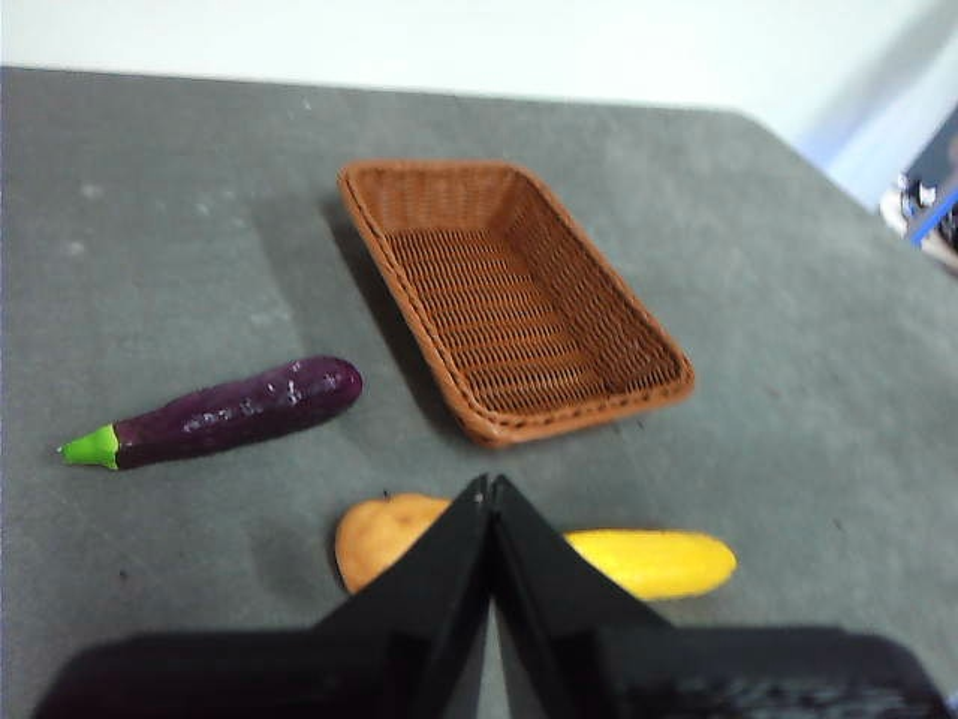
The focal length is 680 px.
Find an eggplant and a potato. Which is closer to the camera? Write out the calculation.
Eggplant: pixel (226, 412), depth ≈ 39.6 cm
Potato: pixel (386, 537), depth ≈ 35.0 cm
Compare the depths: 35.0 < 39.6
Closer to the camera: potato
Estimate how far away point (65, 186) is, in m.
0.54
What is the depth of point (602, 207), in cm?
77.2
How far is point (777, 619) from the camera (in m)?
0.45
